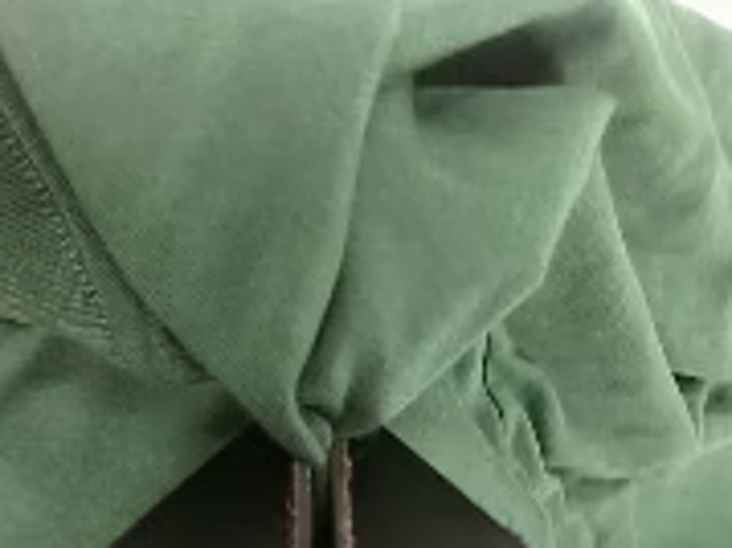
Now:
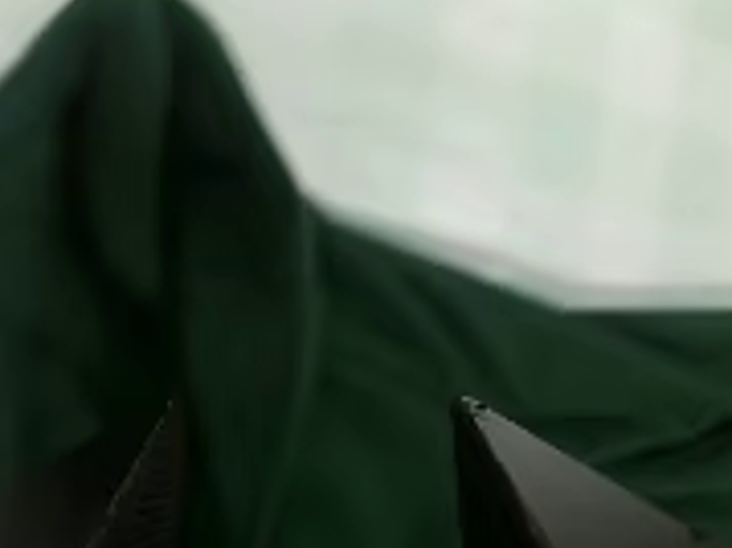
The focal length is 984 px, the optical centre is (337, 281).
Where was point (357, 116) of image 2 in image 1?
out of view
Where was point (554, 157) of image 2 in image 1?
out of view
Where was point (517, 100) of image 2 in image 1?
out of view
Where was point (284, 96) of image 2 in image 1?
out of view
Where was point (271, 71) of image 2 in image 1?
out of view
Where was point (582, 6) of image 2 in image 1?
out of view
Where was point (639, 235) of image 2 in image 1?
out of view
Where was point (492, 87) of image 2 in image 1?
out of view
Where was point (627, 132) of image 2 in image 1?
out of view
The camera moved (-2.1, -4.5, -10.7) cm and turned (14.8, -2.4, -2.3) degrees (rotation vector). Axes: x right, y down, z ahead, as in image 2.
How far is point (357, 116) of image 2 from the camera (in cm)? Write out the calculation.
Same point in image 1: out of view, so can't triangulate
Depth ≈ 30.6 cm
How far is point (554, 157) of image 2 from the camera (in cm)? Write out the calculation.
Same point in image 1: out of view, so can't triangulate
Depth ≈ 35.0 cm
